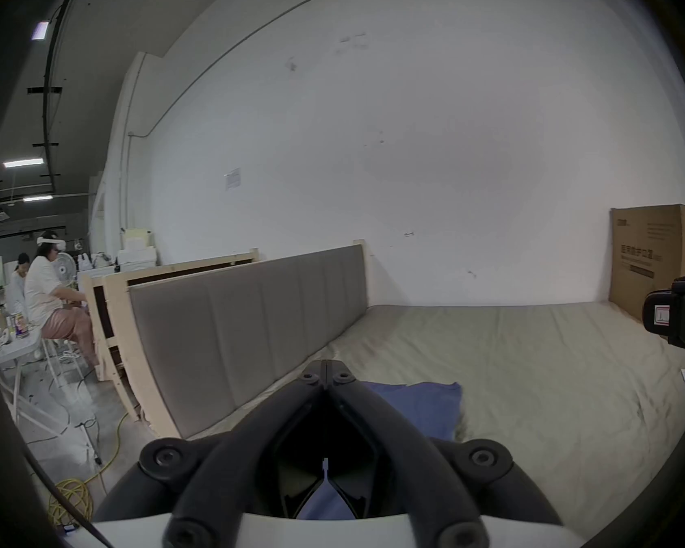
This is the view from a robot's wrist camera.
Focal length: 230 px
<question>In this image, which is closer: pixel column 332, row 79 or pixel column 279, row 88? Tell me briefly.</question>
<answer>Pixel column 332, row 79 is nearer.</answer>
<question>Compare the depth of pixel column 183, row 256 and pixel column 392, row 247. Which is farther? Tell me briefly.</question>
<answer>My answer is pixel column 183, row 256.</answer>
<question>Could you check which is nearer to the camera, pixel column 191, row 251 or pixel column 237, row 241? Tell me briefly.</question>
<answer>Pixel column 237, row 241 sits closer.</answer>
